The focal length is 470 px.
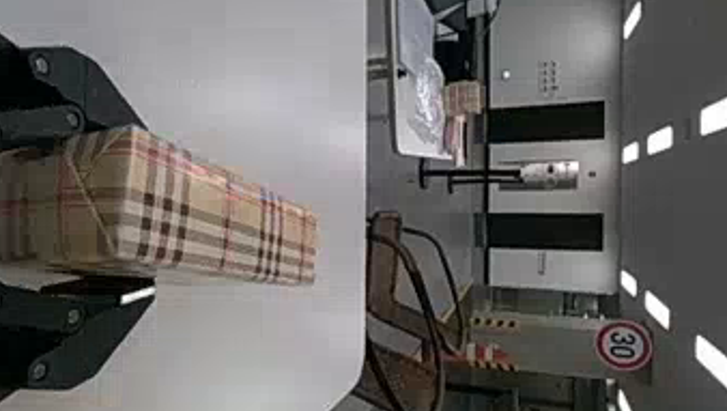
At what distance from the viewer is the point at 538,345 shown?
7660 millimetres

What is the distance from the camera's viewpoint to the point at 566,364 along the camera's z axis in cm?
752.5

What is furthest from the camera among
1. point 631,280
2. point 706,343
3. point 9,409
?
point 631,280

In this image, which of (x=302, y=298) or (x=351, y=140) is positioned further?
(x=351, y=140)

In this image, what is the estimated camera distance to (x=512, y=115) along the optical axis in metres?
10.19

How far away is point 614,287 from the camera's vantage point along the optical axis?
9.65 meters

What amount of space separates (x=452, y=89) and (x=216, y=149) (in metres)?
1.39

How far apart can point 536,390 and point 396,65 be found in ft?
36.30

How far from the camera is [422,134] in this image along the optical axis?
1.33 meters

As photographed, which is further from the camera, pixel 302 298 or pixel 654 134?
pixel 654 134

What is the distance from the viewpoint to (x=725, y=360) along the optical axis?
176.31 inches

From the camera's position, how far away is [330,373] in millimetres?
475

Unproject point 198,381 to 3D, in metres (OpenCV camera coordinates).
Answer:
(-0.105, 0.112, 0.289)

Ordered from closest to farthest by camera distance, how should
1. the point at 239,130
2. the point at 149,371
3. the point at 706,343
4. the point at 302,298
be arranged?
the point at 149,371 < the point at 239,130 < the point at 302,298 < the point at 706,343

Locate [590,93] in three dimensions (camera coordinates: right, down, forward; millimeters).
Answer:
(4574, -2262, 9641)

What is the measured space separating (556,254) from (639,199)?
2.34 m

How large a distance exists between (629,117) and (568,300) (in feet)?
12.63

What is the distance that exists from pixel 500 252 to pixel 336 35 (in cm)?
1043.8

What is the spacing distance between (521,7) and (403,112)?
1017.6cm

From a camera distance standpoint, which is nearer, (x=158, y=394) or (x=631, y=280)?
(x=158, y=394)

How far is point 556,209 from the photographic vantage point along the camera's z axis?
9982 mm

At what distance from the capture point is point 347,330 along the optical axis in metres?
0.52

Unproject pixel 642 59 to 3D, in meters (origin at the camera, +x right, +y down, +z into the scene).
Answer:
(4.609, -2.427, 7.936)
